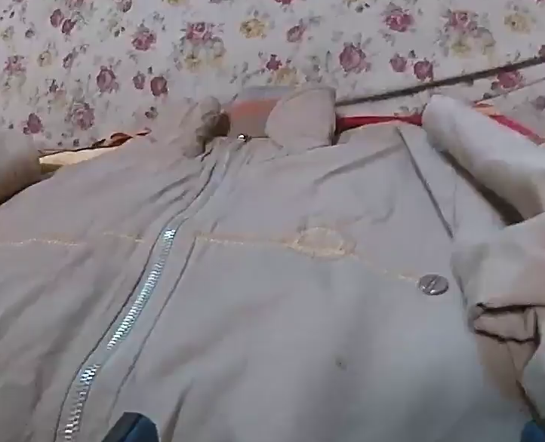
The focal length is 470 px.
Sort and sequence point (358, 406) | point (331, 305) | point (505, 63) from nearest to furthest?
point (358, 406) < point (331, 305) < point (505, 63)

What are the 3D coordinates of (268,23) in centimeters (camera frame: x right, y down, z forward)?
(-0.9, -19.6, 43.1)

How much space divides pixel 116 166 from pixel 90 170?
27 mm

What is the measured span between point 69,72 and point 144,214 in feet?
0.970

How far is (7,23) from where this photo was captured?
0.512 metres

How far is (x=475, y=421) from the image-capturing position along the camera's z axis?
0.461 feet

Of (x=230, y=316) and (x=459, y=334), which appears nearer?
(x=459, y=334)

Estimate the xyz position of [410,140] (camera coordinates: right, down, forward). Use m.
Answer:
(0.097, -0.060, 0.319)

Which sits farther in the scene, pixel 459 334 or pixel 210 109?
pixel 210 109

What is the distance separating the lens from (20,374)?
17.5 centimetres

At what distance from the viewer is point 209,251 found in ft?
0.816

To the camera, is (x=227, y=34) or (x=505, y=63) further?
(x=227, y=34)

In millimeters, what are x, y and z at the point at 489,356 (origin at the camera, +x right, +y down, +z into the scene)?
(86, 52, 163)

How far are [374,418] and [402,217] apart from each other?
142 millimetres

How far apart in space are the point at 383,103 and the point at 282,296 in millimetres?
267

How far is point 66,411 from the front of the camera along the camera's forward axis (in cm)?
15.9

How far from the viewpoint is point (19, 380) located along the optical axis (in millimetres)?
172

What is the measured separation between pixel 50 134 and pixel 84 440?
43.2cm

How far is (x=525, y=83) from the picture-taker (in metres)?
0.383

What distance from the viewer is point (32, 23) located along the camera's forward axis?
1.640 feet

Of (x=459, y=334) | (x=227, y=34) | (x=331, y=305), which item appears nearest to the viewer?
(x=459, y=334)

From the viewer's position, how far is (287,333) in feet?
0.619

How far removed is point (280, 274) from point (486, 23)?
1.122 feet
